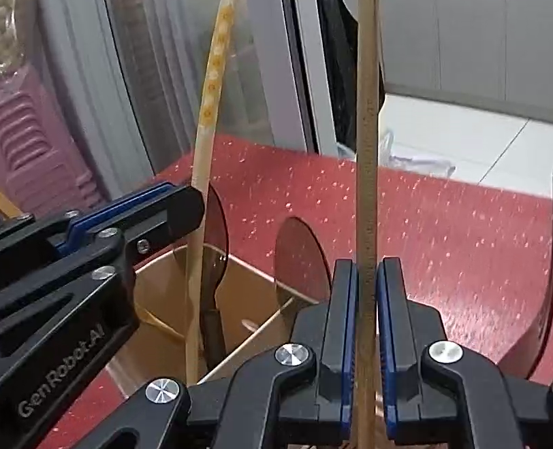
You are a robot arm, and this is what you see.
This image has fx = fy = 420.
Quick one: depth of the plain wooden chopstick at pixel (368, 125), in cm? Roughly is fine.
approx. 13 cm
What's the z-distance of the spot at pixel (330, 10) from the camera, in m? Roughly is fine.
approx. 0.79 m
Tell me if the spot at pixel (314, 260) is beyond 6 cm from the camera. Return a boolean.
true
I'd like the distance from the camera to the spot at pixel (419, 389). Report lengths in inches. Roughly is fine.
approx. 3 in
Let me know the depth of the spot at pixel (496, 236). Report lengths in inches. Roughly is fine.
approx. 13 in
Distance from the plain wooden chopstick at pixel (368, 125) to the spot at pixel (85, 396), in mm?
approx. 305 mm
